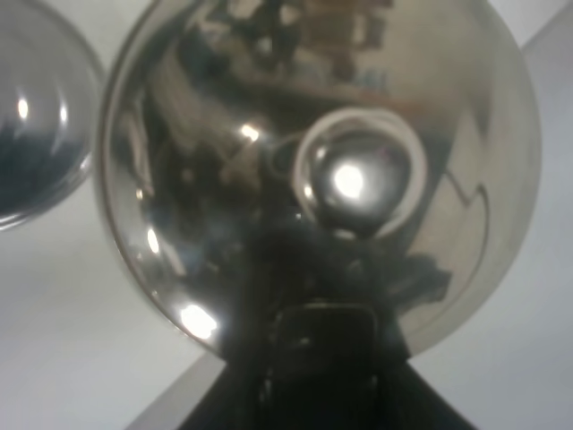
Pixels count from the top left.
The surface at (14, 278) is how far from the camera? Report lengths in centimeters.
The surface at (14, 278) sits about 26.1 centimeters away.

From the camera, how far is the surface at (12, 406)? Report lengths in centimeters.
The depth is 33.5 centimeters.

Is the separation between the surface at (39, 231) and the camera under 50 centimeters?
Yes.

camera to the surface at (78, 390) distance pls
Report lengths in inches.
13.8 inches from the camera.

